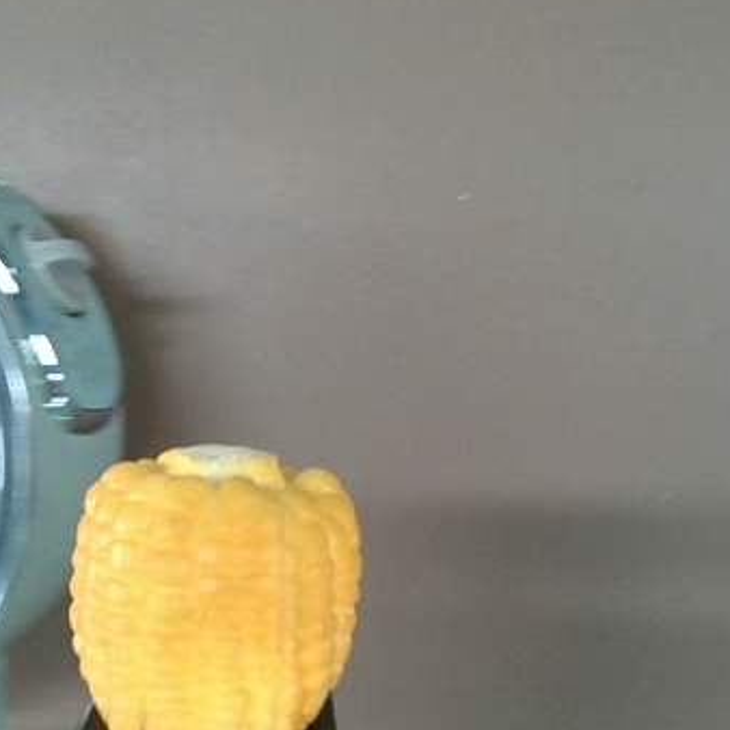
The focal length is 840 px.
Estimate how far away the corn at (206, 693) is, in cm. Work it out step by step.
Real size ≈ 3.9 cm
Edge pixels: (89, 693), (329, 693)
Size in pixels = 329 − 89 = 240 px
Depth = focal length × real size ÷ size in pixels = 840 × 3.9 ÷ 240 = 13.7 cm
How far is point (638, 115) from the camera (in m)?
0.38
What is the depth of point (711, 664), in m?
0.41
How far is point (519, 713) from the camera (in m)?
0.42
